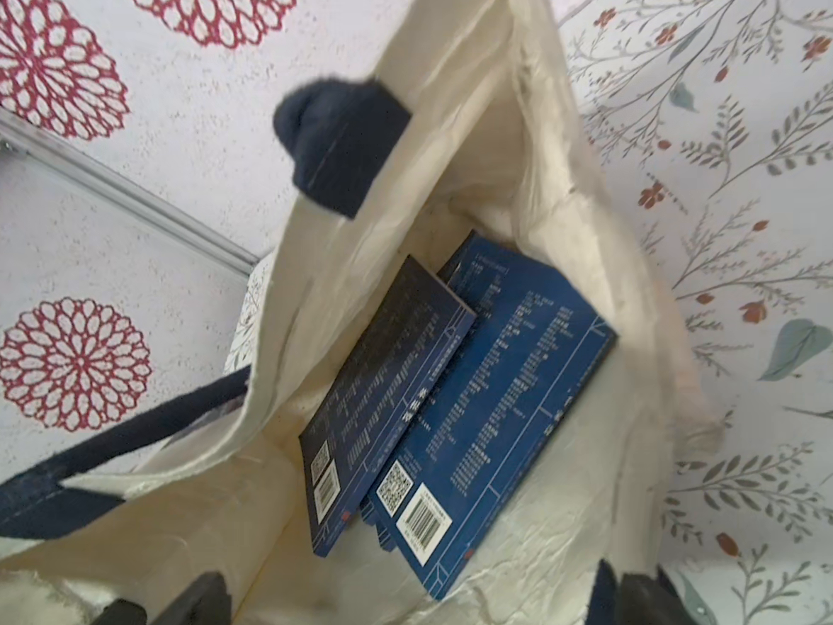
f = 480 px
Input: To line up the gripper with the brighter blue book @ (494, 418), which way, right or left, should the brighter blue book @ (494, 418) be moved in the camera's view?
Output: left
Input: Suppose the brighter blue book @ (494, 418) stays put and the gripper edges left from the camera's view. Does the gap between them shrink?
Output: no
